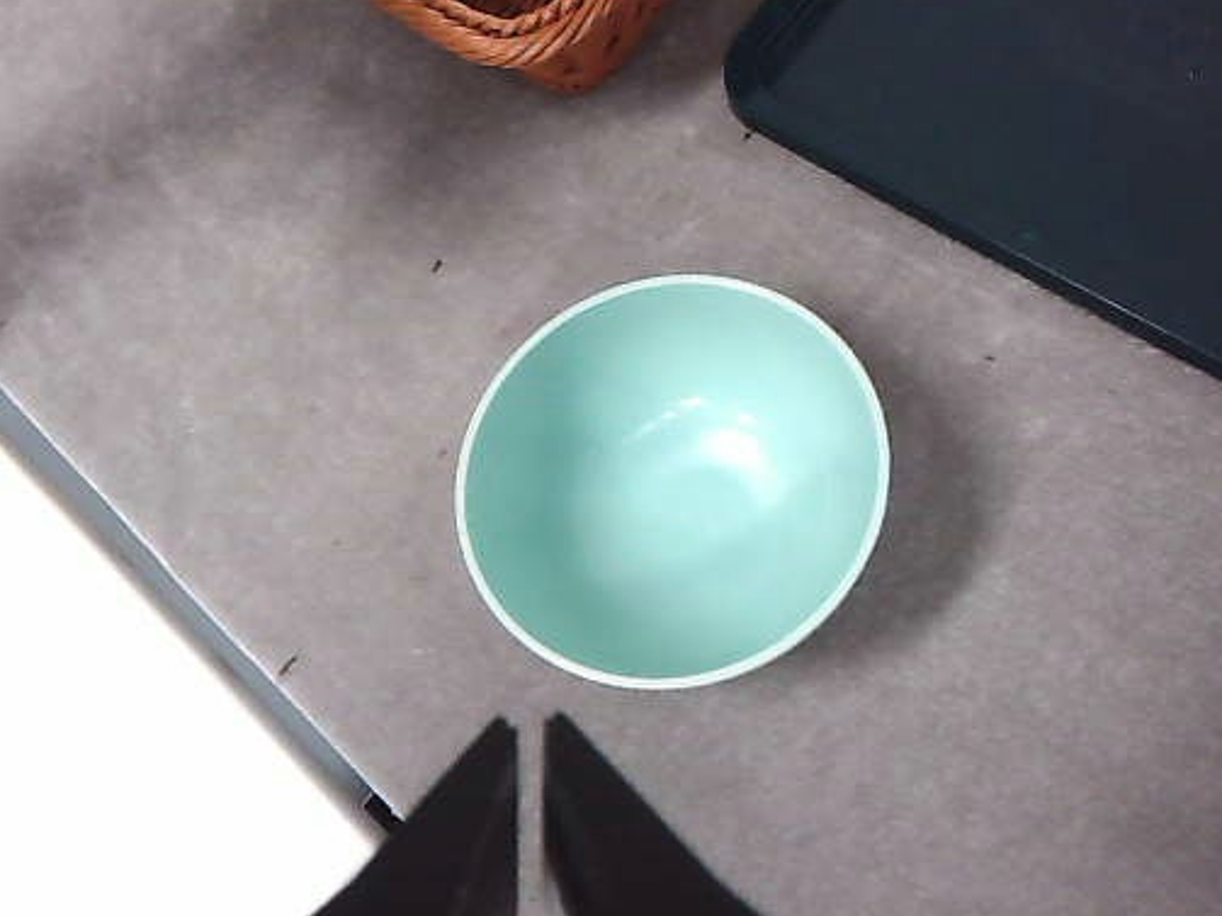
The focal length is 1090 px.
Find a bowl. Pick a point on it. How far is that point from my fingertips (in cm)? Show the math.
Where the fingertips would meet: at (533, 753), depth ~ 12.3 cm
Bowl: at (674, 482), depth ~ 35.3 cm
Forward = object depth - fingertip depth = 35.3 - 12.3 = 23.0 cm
Right of the fingertips ~ 4.7 cm
Down from the fingertips ~ -3.2 cm
Distance = sqrt(forward**2 + right**2 + down**2) = sqrt(23.0**2 + 4.7**2 + (-3.2)**2) = 23.7 cm
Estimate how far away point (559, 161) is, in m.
0.41
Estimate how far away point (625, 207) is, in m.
0.40
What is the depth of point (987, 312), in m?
0.34
